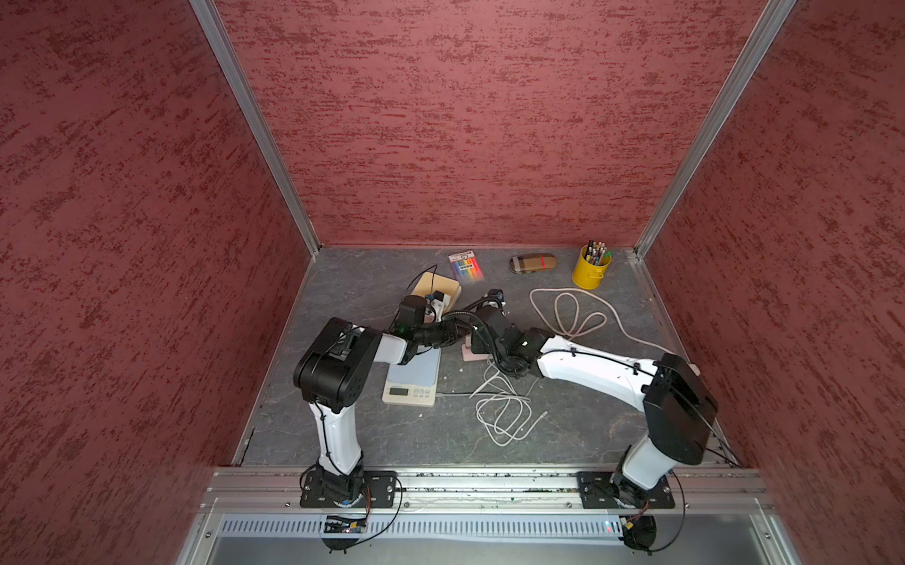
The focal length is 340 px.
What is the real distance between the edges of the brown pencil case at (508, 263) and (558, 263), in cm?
17.2
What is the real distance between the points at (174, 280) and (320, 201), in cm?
53.1
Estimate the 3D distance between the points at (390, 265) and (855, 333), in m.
1.114
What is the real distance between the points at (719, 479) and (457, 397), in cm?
63.6
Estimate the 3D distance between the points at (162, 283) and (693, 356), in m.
1.304
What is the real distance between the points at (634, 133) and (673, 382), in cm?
71.7
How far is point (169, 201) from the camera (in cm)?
64.9
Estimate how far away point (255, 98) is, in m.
0.865
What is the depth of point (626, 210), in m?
1.136
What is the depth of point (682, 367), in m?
0.476
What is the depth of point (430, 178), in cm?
104.1
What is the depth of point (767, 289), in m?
0.758
